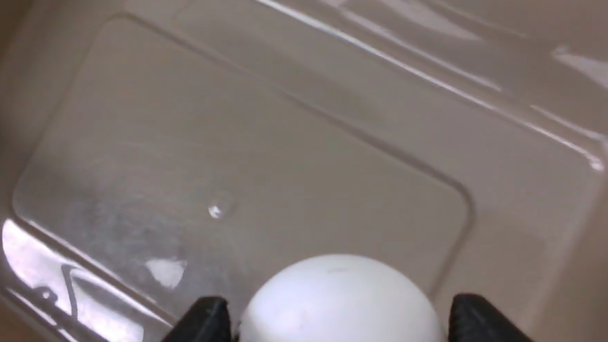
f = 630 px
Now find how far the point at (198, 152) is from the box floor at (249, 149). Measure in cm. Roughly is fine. 2 cm.
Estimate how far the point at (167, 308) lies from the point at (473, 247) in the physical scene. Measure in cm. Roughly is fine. 12 cm.
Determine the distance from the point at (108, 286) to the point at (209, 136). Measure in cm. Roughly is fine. 7 cm.
